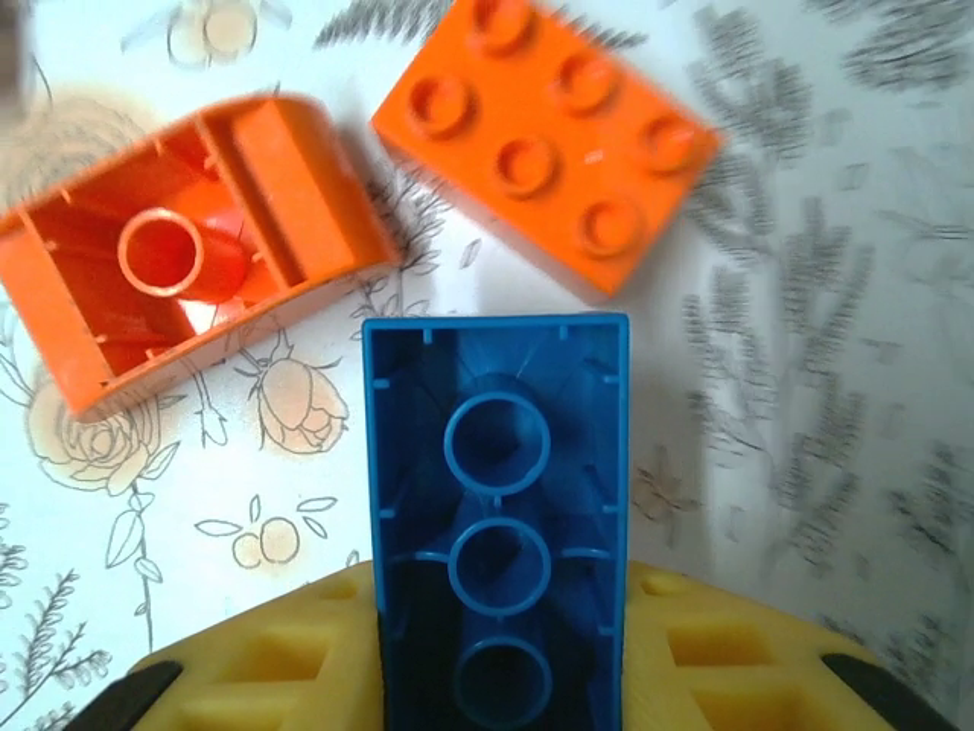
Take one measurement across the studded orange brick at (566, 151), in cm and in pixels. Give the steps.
Real span: about 4.7 cm
Endpoints: (423, 45), (665, 224)
Span in pixels = sqrt((665 - 423)^2 + (224 - 45)^2) = 301 px
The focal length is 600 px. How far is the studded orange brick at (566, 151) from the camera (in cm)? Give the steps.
Depth = focal length * real span / span in pixels = 600 * 4.7 / 301 = 9.4 cm
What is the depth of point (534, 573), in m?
0.074
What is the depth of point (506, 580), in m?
0.076
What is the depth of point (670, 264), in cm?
11.3
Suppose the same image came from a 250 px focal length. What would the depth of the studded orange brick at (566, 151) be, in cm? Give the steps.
Depth = focal length * real span / span in pixels = 250 * 4.7 / 301 = 3.9 cm
